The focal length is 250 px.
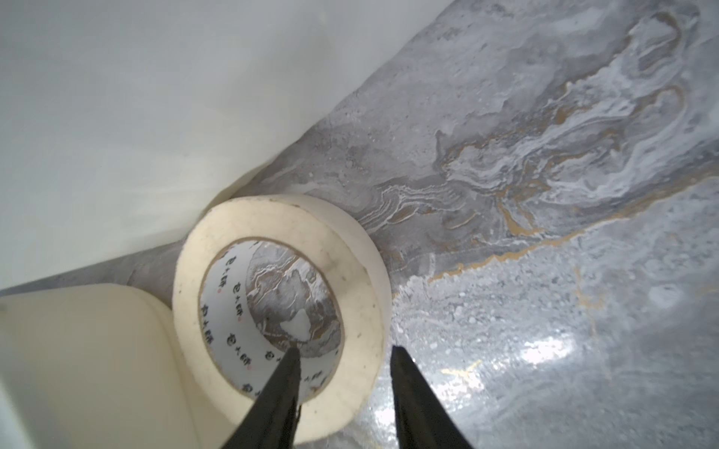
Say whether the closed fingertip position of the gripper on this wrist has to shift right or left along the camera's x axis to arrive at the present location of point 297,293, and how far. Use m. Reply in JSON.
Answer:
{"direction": "left", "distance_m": 0.032}

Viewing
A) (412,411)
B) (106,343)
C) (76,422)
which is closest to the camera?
(412,411)

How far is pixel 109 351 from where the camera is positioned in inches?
4.85

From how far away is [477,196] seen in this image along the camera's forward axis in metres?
0.12

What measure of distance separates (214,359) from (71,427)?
2.00 inches

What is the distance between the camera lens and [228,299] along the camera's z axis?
0.15m

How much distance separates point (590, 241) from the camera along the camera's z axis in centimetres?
11.4

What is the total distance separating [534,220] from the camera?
119 millimetres

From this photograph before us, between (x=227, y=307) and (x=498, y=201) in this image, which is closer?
(x=498, y=201)

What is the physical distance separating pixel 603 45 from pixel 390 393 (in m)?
0.19

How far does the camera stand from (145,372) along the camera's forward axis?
132mm

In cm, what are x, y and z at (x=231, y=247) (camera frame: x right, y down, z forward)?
(-5.9, 1.3, 12.7)

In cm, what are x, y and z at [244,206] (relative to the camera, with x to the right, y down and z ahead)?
(-4.8, -0.6, 11.7)

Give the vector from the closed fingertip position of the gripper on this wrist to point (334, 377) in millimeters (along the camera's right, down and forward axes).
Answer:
(-6, 16, 18)

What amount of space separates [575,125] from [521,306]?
8.2cm

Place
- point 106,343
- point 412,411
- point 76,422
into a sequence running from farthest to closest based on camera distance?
point 106,343 → point 76,422 → point 412,411

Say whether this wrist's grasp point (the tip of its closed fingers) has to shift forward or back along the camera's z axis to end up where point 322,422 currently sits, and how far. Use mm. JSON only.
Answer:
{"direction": "forward", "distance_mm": 21}

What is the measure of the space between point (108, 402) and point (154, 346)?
0.116 ft

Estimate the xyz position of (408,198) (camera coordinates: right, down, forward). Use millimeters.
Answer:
(32, -10, 132)

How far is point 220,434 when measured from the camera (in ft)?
0.49

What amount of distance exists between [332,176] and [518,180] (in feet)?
0.30

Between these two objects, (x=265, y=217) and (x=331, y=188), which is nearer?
(x=265, y=217)

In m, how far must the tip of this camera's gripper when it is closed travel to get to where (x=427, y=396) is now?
0.03

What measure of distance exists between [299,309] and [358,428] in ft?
0.25

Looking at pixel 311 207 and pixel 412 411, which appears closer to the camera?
pixel 412 411

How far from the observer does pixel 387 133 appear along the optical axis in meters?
0.14

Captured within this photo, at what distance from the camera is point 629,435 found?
11.5 cm
